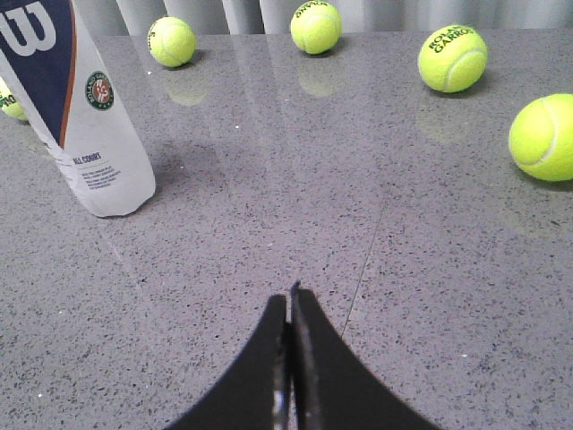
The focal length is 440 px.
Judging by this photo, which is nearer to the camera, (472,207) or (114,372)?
(114,372)

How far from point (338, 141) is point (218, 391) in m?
0.389

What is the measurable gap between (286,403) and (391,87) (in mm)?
485

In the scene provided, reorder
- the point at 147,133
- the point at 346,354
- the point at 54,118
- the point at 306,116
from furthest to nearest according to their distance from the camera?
the point at 147,133
the point at 306,116
the point at 54,118
the point at 346,354

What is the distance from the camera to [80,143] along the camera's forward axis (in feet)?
1.155

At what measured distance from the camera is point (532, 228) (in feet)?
1.057

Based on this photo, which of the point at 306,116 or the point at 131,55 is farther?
the point at 131,55

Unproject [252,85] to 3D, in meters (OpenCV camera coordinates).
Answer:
(-0.041, -0.154, 0.570)

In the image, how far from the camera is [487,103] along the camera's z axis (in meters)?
0.450

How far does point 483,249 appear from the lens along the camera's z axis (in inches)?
12.43

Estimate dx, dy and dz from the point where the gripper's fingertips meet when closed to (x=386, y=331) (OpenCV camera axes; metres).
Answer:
(0.062, 0.049, 0.165)

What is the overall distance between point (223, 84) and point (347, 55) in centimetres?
16.9

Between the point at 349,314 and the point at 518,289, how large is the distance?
110mm

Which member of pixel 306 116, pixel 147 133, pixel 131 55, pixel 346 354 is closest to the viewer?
pixel 346 354

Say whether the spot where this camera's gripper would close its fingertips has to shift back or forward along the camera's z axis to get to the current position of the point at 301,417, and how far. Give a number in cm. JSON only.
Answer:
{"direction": "back", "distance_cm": 2.4}

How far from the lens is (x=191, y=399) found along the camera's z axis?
0.270m

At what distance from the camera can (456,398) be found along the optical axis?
24.5cm

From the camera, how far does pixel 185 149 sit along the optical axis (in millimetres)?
483

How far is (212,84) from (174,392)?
42.0cm

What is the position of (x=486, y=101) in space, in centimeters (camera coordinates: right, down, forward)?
(20.6, -10.5, 45.2)

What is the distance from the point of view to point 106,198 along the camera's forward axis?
0.390m

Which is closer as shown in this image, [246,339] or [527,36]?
[246,339]

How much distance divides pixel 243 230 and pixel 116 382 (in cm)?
14.5

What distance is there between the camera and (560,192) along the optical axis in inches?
13.55

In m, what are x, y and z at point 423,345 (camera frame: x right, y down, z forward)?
(0.085, 0.086, 0.271)

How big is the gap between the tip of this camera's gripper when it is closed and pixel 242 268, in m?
0.227

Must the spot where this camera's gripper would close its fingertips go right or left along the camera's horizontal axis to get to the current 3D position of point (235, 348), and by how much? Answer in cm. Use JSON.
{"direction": "left", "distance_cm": 3.4}
